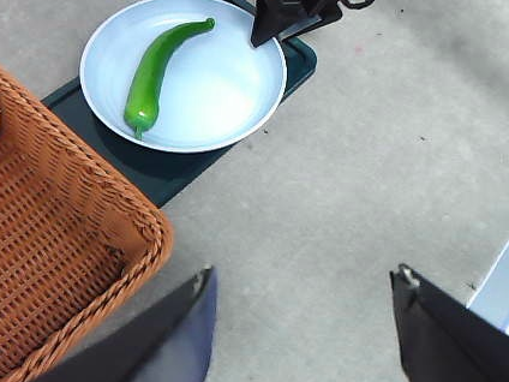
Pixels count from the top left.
How far in front of the end effector tip, along its axis, is the wicker basket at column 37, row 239?
around 297 mm

Does the TCP fall short of the green pepper after 730 mm along its heading? Yes or no?
no

So how far away from us is the dark green tray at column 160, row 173 in this picture?
around 517 mm

Tell me whether the green pepper sits left of the fingers. Yes or no?
yes

